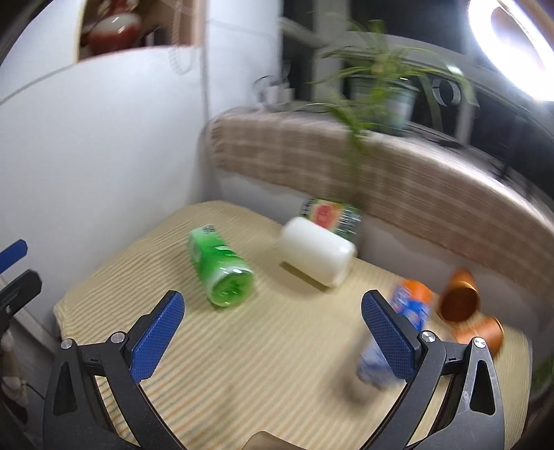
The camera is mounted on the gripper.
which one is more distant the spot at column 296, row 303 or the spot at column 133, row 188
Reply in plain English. I think the spot at column 133, row 188.
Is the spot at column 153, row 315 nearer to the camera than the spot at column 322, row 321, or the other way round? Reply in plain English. The closer one is the spot at column 153, row 315.
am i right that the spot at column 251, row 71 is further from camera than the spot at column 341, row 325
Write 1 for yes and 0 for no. 1
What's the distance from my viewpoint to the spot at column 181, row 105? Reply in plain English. 39.4 centimetres from the camera.
